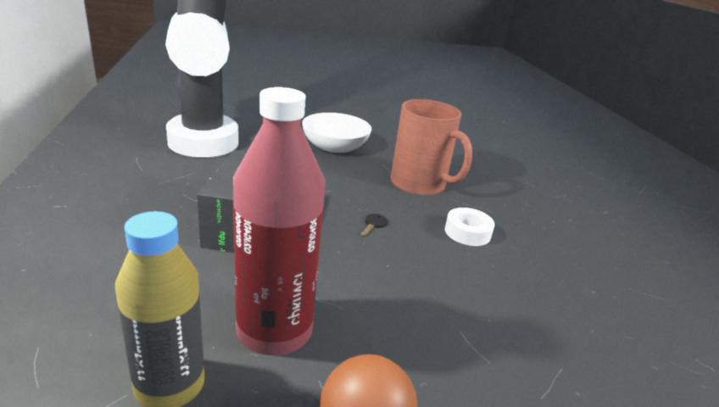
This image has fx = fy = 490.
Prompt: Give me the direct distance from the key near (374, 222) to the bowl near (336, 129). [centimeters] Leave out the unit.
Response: 27.6

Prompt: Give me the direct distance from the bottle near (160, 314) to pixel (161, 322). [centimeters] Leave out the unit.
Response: 0.7

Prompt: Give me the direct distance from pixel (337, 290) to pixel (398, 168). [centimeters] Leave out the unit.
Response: 25.2

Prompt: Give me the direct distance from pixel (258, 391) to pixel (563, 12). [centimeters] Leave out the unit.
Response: 135.1

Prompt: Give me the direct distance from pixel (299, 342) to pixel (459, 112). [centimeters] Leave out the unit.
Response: 39.8

